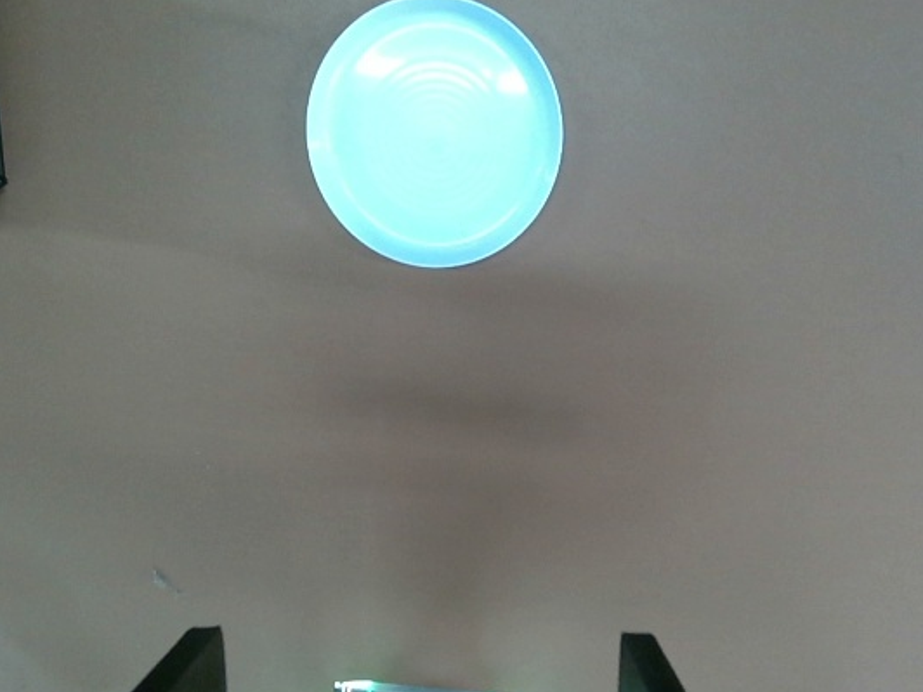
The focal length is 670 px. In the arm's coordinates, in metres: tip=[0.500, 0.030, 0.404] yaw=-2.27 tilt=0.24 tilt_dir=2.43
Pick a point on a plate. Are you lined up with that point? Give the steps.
Plate: at (436, 137)
Going straight down, the gripper lands at: (455, 303)
Offset right in the image: about -0.011 m
Offset up in the image: about 0.127 m
Image right, in the arm's axes = (cos(yaw), sin(yaw)) = (cos(-2.27), sin(-2.27)) = (-0.644, -0.765)
Image up, in the arm's axes = (-sin(yaw), cos(yaw)) = (0.765, -0.644)
Move = offset right * image right + offset up * image up = -0.011 * (-0.644, -0.765) + 0.127 * (0.765, -0.644) = (0.104, -0.073) m
Goal = tip + move = (0.500, 0.030) + (0.104, -0.073) = (0.604, -0.043) m
Length of the move = sqrt(0.104^2 + (-0.073)^2) = 0.127 m
Lined up (within 0.02 m)? 0.127 >= 0.02, so no
